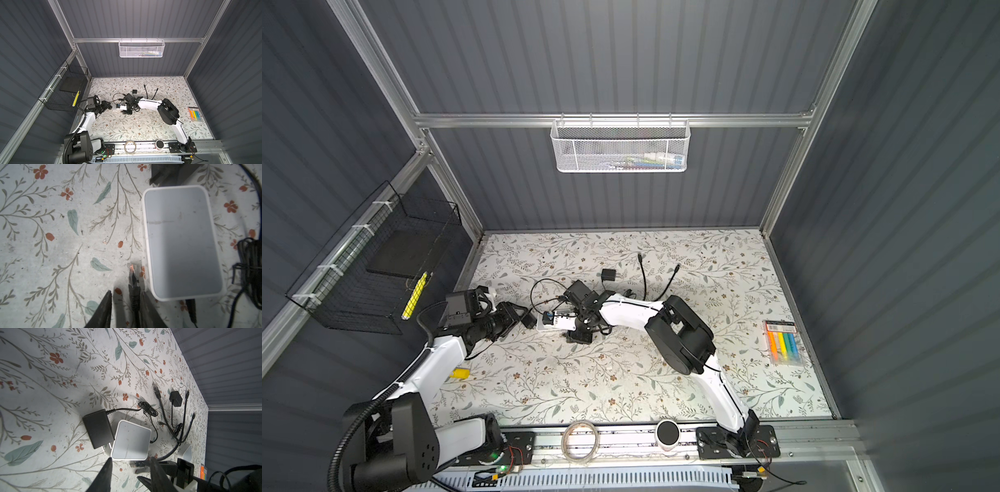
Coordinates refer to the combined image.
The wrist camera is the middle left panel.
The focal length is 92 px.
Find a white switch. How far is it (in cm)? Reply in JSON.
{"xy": [183, 242], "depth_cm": 8.9}
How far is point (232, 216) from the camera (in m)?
0.116
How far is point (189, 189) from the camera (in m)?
0.096
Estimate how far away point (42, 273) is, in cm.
10.5
